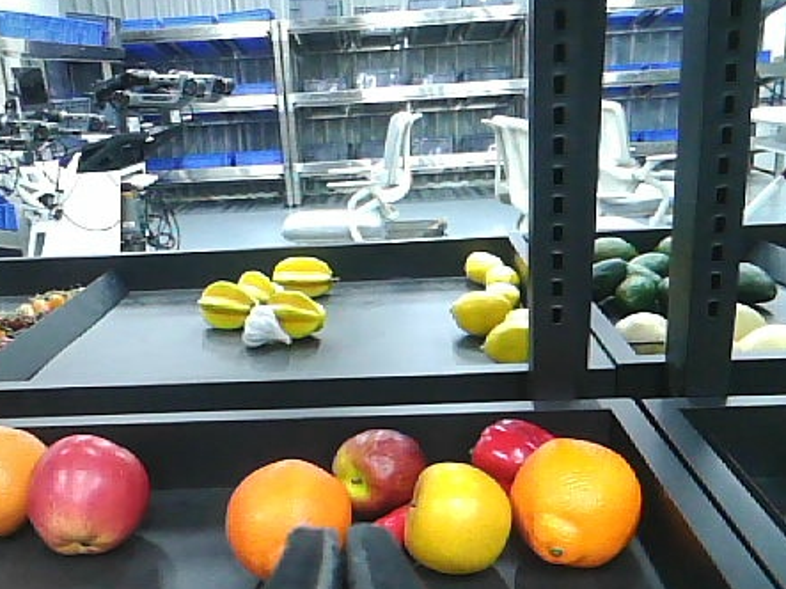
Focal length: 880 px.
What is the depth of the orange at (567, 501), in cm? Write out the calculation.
Actual size ~ 9.3 cm
Endpoints: (510, 493), (640, 511)
Size in pixels = sqrt((640 - 510)**2 + (511 - 493)**2) = 131 px
Distance from the camera = focal length * actual size / size in pixels = 880 * 9.3 / 131 = 62.5 cm
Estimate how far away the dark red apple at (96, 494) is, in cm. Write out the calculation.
Actual size ~ 9.3 cm
Endpoints: (29, 494), (149, 494)
Size in pixels = 149 - 29 = 120 px
Distance from the camera = focal length * actual size / size in pixels = 880 * 9.3 / 120 = 68.2 cm
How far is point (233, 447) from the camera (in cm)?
81.3
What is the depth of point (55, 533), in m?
0.689
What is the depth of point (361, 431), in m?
0.797
